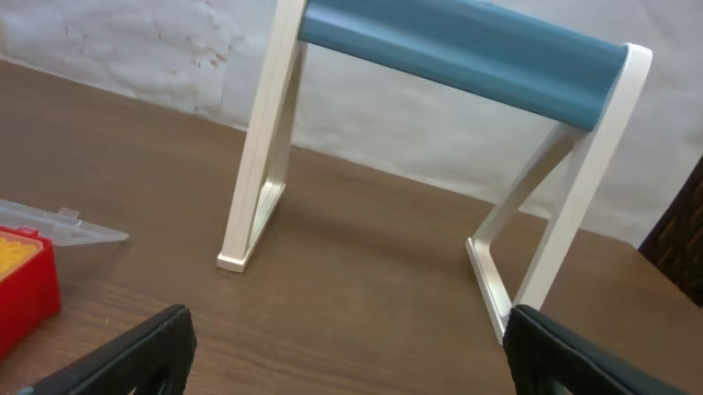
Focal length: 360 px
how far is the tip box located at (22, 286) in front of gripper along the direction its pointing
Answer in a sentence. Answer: Along where the gripper points, the separation between its tips and the tip box located at (22, 286) is 96 mm.
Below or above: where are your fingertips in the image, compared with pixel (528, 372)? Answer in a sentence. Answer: In the image, the fingertips are above pixel (528, 372).
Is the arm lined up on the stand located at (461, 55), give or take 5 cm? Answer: no
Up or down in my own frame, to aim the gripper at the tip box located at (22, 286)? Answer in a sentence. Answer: For pointing at the tip box located at (22, 286), the required vertical shift in the gripper's frame is down.
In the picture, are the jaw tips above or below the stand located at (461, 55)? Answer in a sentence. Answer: In the picture, the jaw tips are below the stand located at (461, 55).
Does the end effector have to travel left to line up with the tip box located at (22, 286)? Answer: yes
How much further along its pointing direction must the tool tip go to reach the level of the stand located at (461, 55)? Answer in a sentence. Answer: Along where the gripper points, the separation between its tips and the stand located at (461, 55) is 244 mm.
